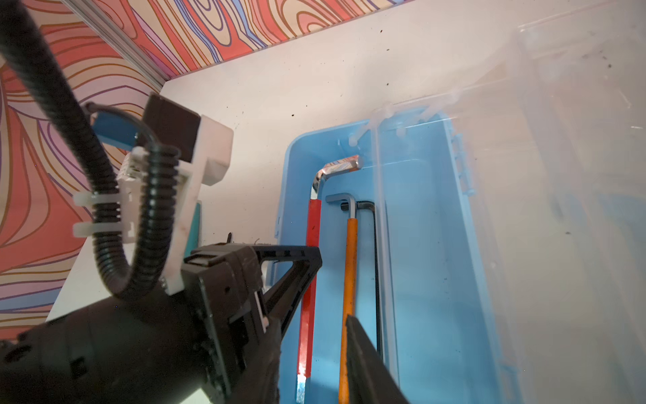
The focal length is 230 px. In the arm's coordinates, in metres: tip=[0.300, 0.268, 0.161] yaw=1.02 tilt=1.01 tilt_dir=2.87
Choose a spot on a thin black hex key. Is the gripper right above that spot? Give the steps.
Thin black hex key: pixel (375, 244)
Spot straight below the gripper: (370, 328)
Gap right in the image ≈ 0.016 m
Gap up in the image ≈ 0.073 m
Image right, in the arm's axes = (cos(yaw), sin(yaw)) = (cos(1.02), sin(1.02)) = (0.523, 0.852)
Image up, in the arm's axes = (-sin(yaw), cos(yaw)) = (-0.852, 0.523)
Move = gap right · image right + gap up · image up = 0.016 · (0.523, 0.852) + 0.073 · (-0.852, 0.523) = (-0.054, 0.052) m
Target = tip + move = (0.300, 0.268) + (-0.054, 0.052) = (0.246, 0.320) m
Distance to move = √((-0.054)² + 0.052²) = 0.075 m
Lined up (within 0.02 m)? 0.075 ≥ 0.02, so no
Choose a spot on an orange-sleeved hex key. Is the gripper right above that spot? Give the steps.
Orange-sleeved hex key: pixel (350, 266)
Spot straight below the gripper: (370, 328)
Gap right in the image ≈ -0.010 m
Gap up in the image ≈ 0.051 m
Image right, in the arm's axes = (cos(yaw), sin(yaw)) = (cos(1.02), sin(1.02)) = (0.523, 0.852)
Image up, in the arm's axes = (-sin(yaw), cos(yaw)) = (-0.852, 0.523)
Move = gap right · image right + gap up · image up = -0.010 · (0.523, 0.852) + 0.051 · (-0.852, 0.523) = (-0.049, 0.018) m
Target = tip + move = (0.300, 0.268) + (-0.049, 0.018) = (0.251, 0.286) m
Distance to move = √((-0.049)² + 0.018²) = 0.052 m
Lined up (within 0.02 m)? 0.052 ≥ 0.02, so no
